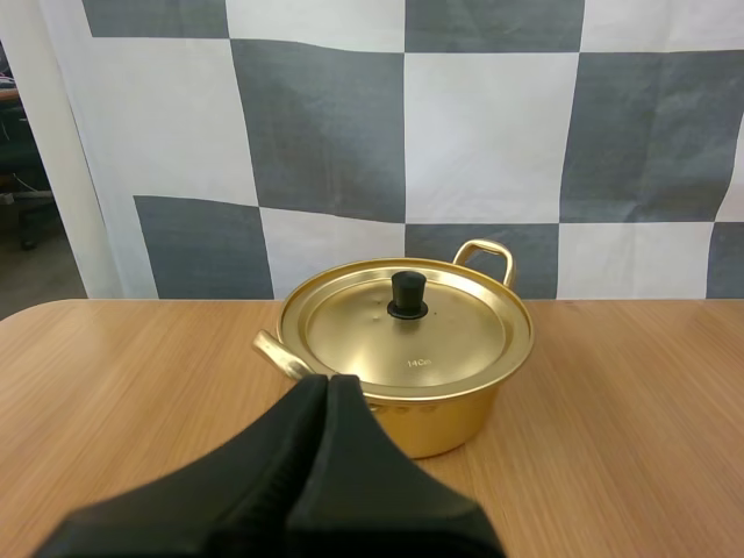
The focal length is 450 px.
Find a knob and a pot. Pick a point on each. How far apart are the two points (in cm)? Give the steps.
Knob: at (406, 293), depth ≈ 29.3 cm
Pot: at (406, 401), depth ≈ 23.7 cm
Gap across the image ≈ 5.5 cm
Depth gap = 29.3 − 23.7 = 5.6 cm
Total distance = √(gap across the image² + depth gap²) = √(5.5² + 5.6²) = 7.8 cm
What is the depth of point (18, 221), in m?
2.646
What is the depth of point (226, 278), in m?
0.533
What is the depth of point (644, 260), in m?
0.462
